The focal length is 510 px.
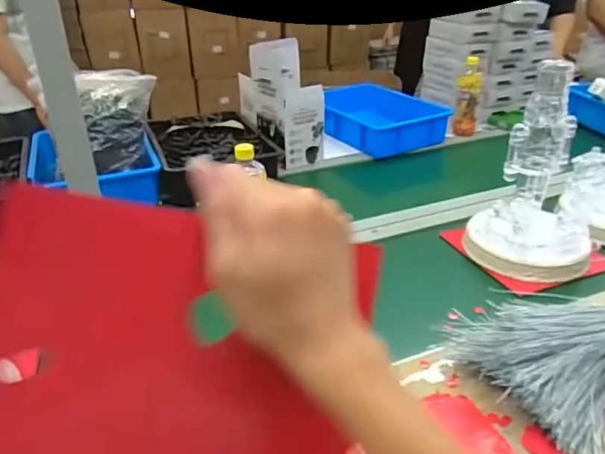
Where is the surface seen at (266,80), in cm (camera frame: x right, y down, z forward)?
(-9.1, -37.0, 127.8)

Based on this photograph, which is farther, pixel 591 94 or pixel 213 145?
pixel 591 94

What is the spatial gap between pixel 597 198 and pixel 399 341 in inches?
19.21

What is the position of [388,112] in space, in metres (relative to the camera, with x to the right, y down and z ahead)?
(0.270, -0.361, 1.600)

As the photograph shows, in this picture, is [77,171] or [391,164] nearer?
[77,171]

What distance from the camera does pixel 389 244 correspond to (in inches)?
41.02

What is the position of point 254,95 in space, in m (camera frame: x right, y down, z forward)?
(-0.129, -0.353, 1.364)

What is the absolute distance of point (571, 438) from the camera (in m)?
0.551

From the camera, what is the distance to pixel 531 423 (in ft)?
1.937

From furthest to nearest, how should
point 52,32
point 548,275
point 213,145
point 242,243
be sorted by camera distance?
point 213,145 > point 548,275 > point 52,32 > point 242,243

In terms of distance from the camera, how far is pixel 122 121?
44.04 inches

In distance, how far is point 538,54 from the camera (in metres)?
1.570

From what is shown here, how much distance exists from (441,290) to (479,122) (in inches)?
31.38

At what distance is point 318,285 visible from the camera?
25.9cm

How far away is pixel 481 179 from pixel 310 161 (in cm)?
49.5

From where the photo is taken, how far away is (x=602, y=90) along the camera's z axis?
4.969 feet

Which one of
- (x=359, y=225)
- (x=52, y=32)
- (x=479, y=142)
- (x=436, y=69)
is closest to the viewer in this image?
(x=52, y=32)

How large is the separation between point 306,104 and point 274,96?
0.086 m

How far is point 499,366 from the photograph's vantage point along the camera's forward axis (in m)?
0.602

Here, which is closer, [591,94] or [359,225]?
[359,225]

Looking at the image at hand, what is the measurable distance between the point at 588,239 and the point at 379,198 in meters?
0.646

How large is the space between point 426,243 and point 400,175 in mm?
475

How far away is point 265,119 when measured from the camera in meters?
1.324
